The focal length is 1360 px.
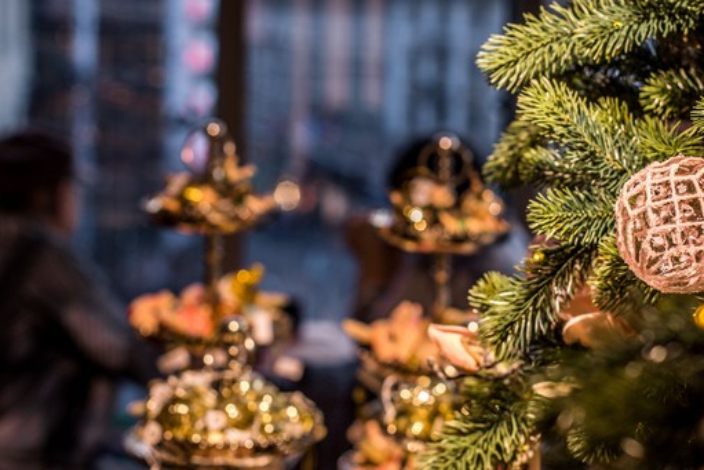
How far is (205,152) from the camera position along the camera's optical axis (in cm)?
246

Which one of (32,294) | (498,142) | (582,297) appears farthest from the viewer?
(32,294)

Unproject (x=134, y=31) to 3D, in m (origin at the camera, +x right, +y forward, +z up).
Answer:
(-0.67, 4.25, 0.63)

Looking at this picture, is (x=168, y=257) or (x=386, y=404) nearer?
(x=386, y=404)

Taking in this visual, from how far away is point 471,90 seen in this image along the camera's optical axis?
4.29 metres

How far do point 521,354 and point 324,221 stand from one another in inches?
136

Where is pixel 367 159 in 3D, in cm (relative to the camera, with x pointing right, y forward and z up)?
(5, 432, 24)

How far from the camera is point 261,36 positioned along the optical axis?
422 cm

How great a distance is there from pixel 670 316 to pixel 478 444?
34 cm

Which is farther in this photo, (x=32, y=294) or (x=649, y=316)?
(x=32, y=294)

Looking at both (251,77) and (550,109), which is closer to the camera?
(550,109)

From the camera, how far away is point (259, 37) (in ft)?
13.8

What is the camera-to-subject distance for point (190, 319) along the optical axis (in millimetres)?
2348

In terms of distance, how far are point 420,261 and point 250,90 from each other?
3.87 feet

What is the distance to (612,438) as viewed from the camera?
534mm

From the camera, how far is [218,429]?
174 centimetres

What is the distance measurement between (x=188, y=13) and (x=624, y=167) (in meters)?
3.49

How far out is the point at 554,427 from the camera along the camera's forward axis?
2.04 feet

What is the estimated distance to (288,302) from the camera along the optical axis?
3.04m

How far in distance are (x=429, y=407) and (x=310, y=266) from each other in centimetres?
258

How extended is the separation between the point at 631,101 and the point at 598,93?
0.08 feet

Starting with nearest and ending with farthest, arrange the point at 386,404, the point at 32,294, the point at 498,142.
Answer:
the point at 498,142 < the point at 386,404 < the point at 32,294

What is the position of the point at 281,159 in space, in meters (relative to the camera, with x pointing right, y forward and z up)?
(-0.22, 4.28, 0.24)
